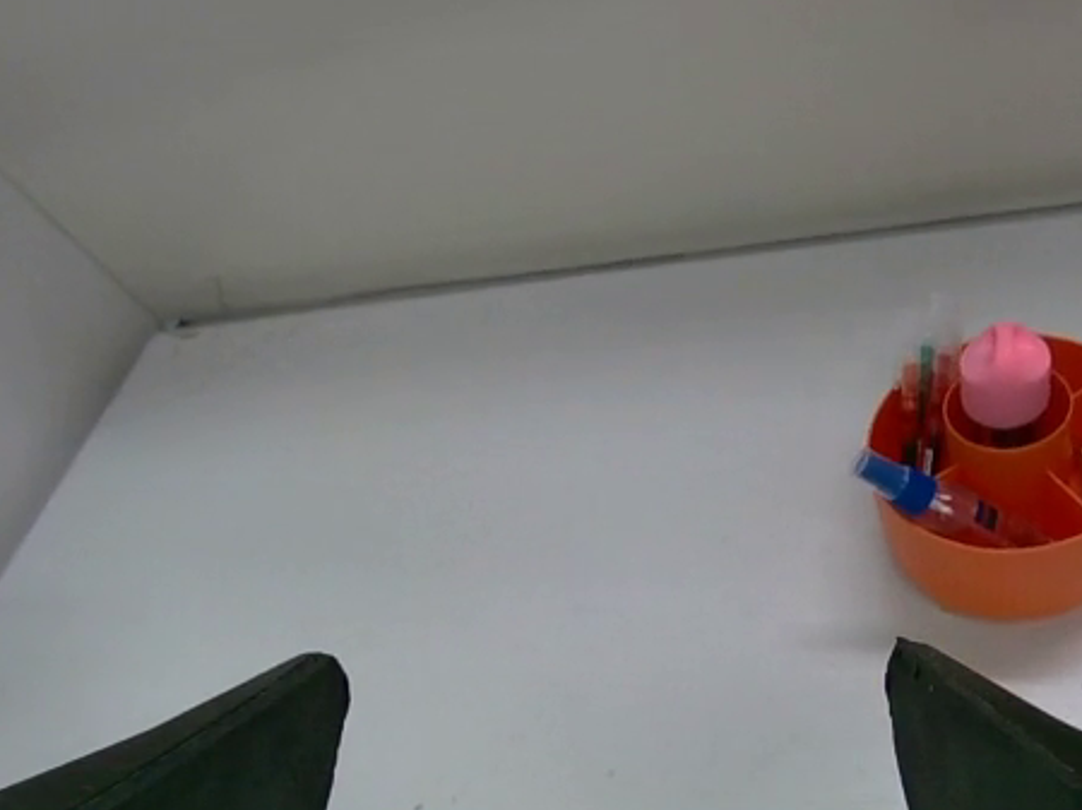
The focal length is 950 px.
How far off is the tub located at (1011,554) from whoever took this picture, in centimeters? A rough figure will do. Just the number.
47
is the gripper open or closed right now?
open
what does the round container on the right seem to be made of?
plastic
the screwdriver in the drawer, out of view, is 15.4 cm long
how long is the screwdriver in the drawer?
15.4 cm
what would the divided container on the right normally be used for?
holding pens and small desk items
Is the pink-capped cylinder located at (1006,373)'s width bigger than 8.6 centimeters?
No
